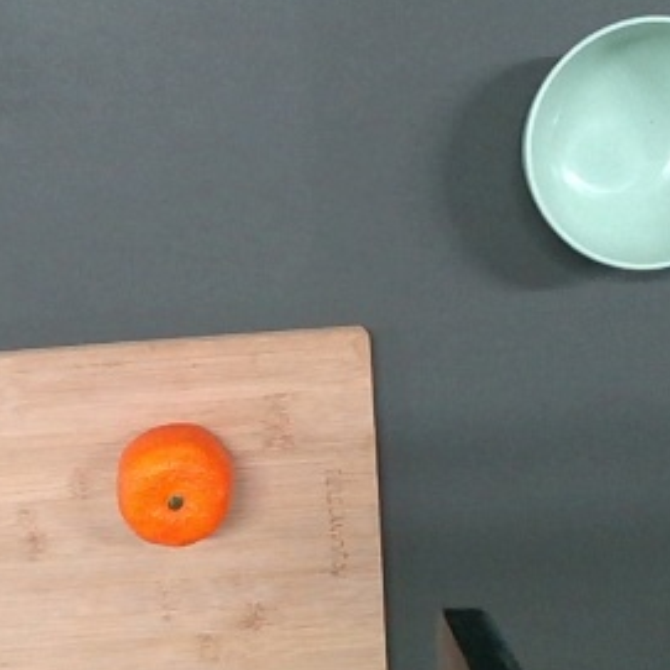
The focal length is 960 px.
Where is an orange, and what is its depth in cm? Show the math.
Location: (174, 473)
Opposite edges: (174, 424), (174, 545)
Size in the image = 545 − 424 = 121 px
Actual size ≈ 6.8 cm
Depth = focal length × actual size ÷ size in the image = 960 × 6.8 ÷ 121 = 54.0 cm
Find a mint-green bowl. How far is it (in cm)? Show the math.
Location: (651, 127)
Opposite edges: (648, 18), (648, 268)
Size in the image = 268 − 18 = 250 px
Actual size ≈ 13.5 cm
Depth = focal length × actual size ÷ size in the image = 960 × 13.5 ÷ 250 = 51.8 cm
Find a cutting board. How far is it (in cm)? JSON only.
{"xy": [25, 611], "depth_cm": 59.7}
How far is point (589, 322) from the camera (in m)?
0.578
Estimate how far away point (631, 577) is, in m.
0.601
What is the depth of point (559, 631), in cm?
60.7
